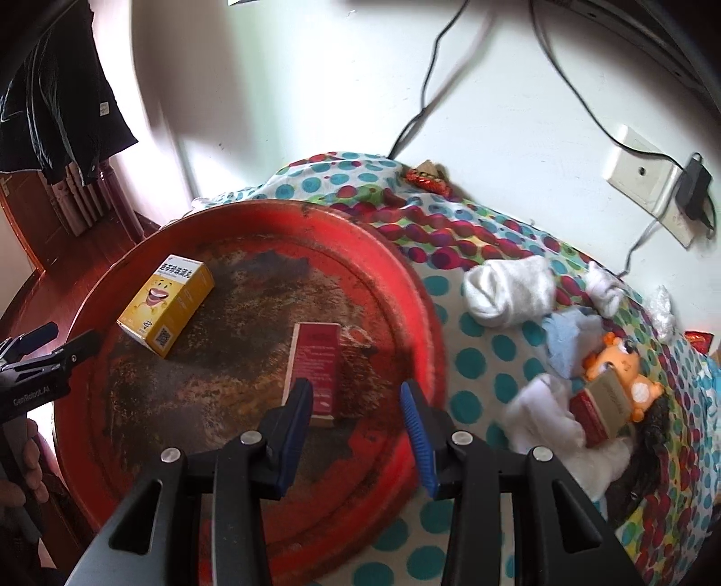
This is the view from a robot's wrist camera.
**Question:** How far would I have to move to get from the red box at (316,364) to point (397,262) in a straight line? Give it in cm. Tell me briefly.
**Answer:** Measured in 3D, the distance from the red box at (316,364) to point (397,262) is 9.6 cm.

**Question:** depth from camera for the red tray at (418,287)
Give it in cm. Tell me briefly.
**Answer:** In this image, the depth of the red tray at (418,287) is roughly 18.7 cm.

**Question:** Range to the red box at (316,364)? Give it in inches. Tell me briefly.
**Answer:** The camera is separated from the red box at (316,364) by 6.3 in.

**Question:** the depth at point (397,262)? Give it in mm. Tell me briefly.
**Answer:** Looking through the camera, point (397,262) is about 202 mm away.

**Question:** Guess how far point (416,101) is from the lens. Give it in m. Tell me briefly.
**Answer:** In this image, the depth of point (416,101) is roughly 0.284 m.

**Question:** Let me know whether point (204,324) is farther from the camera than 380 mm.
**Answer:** no

